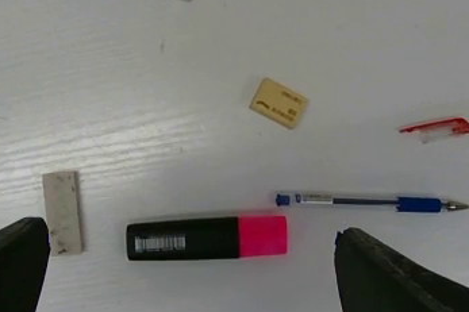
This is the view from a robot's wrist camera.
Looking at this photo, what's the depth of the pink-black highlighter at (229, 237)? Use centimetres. approximately 34.4 cm
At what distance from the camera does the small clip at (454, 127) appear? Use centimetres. approximately 36.7 cm
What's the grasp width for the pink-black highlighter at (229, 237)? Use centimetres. approximately 2.5 cm
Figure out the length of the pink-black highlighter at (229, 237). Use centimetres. approximately 10.4 cm
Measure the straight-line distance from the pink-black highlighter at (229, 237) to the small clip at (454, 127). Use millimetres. approximately 176 mm
